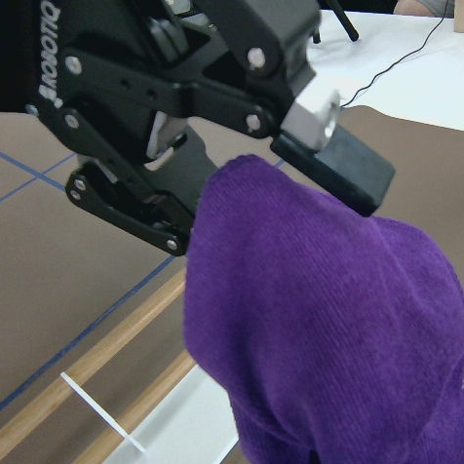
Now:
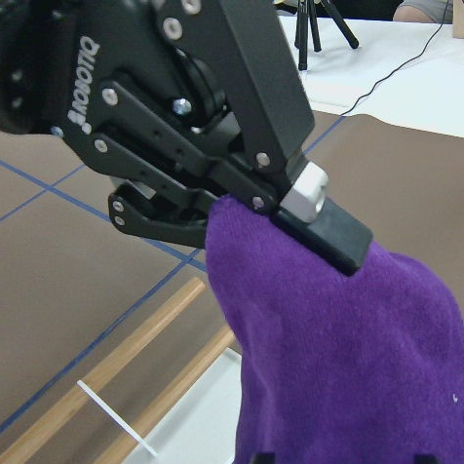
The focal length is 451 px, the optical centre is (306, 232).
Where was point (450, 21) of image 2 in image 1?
[452, 15]
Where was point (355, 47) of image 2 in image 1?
[354, 39]
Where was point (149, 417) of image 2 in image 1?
[135, 413]
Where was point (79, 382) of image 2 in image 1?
[62, 374]
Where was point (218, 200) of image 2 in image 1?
moved
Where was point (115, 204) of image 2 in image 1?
moved
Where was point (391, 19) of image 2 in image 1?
[391, 11]
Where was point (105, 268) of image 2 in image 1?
[95, 258]
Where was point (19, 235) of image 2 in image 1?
[7, 223]
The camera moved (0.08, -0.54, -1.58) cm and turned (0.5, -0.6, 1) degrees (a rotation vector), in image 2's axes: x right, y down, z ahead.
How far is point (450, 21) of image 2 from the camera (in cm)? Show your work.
Same point in image 1: (452, 15)
Lens distortion: small
Corrected for the turn = (452, 15) rotated by (-0.5, 0.6, -1) degrees = (453, 17)
Parallax in y = 17 - 21 = -4 px, too small to triangulate
Depth ~ 129.3 cm
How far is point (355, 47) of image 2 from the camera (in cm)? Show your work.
Same point in image 1: (354, 39)
Lens distortion: small
Corrected for the turn = (354, 39) rotated by (-0.5, 0.6, -1) degrees = (355, 43)
Parallax in y = 43 - 47 = -4 px, too small to triangulate
Depth ~ 130.0 cm
